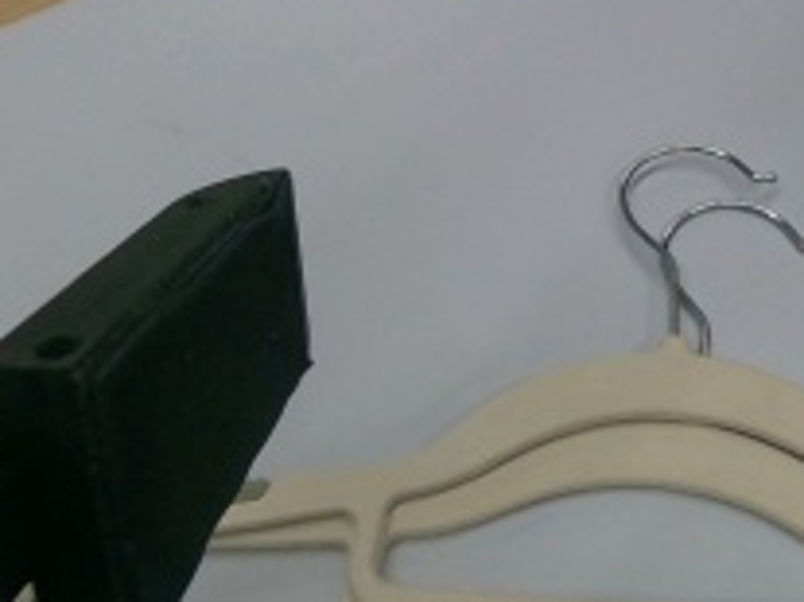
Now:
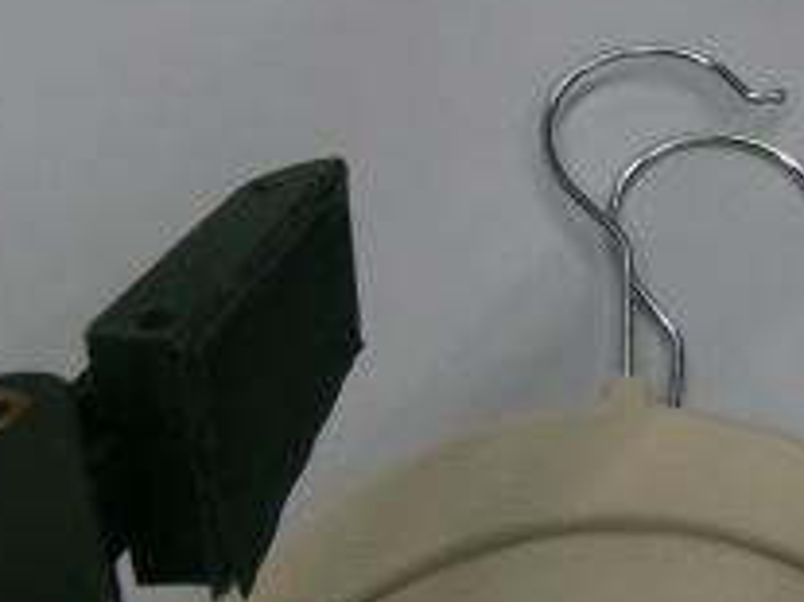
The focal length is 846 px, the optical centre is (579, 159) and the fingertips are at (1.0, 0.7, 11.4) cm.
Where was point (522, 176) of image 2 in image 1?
[606, 223]
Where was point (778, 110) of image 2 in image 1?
[773, 187]
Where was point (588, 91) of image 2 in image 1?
[649, 173]
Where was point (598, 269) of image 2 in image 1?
[655, 281]
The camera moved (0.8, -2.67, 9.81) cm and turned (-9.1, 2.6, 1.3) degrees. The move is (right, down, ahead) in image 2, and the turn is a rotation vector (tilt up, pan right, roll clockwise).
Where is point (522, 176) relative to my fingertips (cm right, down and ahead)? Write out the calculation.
In image 1: (606, 223)
Lens distortion: small
With the camera's turn undone = (606, 223) rotated by (9.1, -2.6, -1.3) degrees = (567, 88)
Disparity in y = 88 - 176 = -88 px
Pixels from centre = 88 - 159 = -71 px
Depth = (focal length * move down - pixels from centre * move ahead) / disparity = (846 * (-2.67) - (-71) * 9.81) / (-88) = (-2258.82 - (-696.51)) / (-88) = -1562.31 / (-88) = 17.8 cm
Right of the camera = (x - centre x) * depth / focal length = (522 - 579) * 17.8 / 846 = -1.2 cm
Down from the camera = (y - centre y) * depth / focal length = (176 - 159) * 17.8 / 846 = 0.4 cm
From the fingertips = (right, down, depth) - fingertips = (-1.2, 0.4, 17.8) - (1.0, 0.7, 11.4) = (-2.2, -0.3, 6.4) cm
Between the fingers? no
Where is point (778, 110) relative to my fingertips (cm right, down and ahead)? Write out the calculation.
In image 1: (773, 187)
Lens distortion: small
With the camera's turn undone = (773, 187) rotated by (9.1, -2.6, -1.3) degrees = (733, 48)
Disparity in y = 48 - 110 = -62 px
Pixels from centre = 48 - 159 = -111 px
Depth = (focal length * move down - pixels from centre * move ahead) / disparity = (846 * (-2.67) - (-111) * 9.81) / (-62) = (-2258.82 - (-1088.91)) / (-62) = -1169.91 / (-62) = 18.9 cm
Right of the camera = (x - centre x) * depth / focal length = (778 - 579) * 18.9 / 846 = 4.4 cm
Down from the camera = (y - centre y) * depth / focal length = (110 - 159) * 18.9 / 846 = -1.1 cm
From the fingertips = (right, down, depth) - fingertips = (4.4, -1.1, 18.9) - (1.0, 0.7, 11.4) = (3.4, -1.8, 7.5) cm
Between the fingers? no
